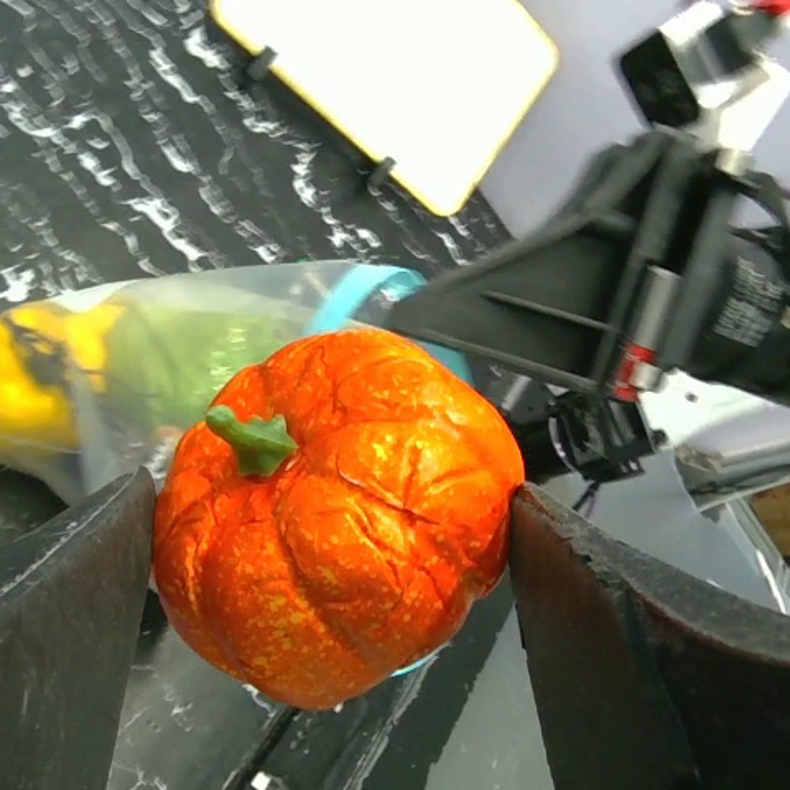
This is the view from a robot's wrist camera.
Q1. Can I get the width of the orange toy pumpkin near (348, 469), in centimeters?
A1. Something like 5.9 centimeters.

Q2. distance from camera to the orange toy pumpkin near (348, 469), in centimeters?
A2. Its depth is about 12.2 centimeters.

